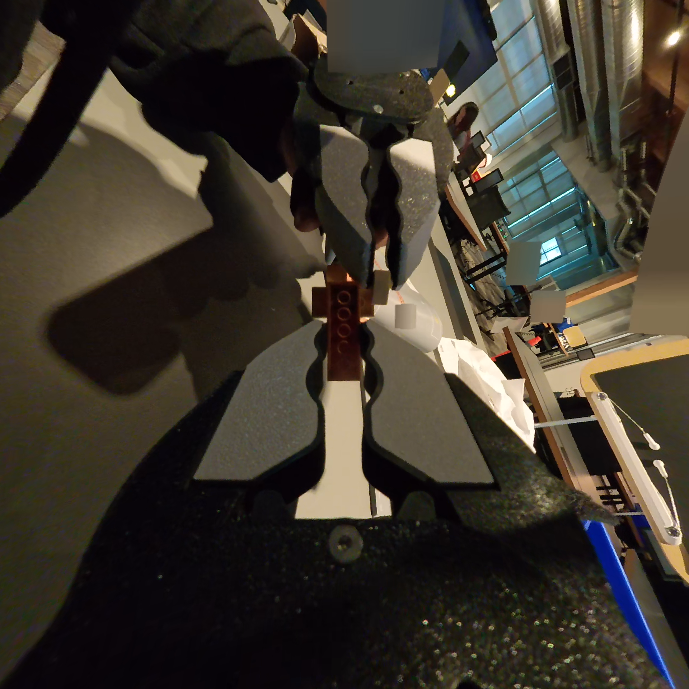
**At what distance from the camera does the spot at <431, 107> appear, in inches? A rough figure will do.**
7 inches

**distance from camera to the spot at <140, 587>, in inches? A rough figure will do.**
2 inches

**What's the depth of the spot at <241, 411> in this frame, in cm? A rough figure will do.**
8 centimeters

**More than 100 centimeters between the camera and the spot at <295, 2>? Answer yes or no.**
Yes

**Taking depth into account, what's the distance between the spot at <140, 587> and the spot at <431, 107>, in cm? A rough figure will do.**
23 centimeters

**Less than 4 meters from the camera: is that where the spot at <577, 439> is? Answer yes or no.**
Yes

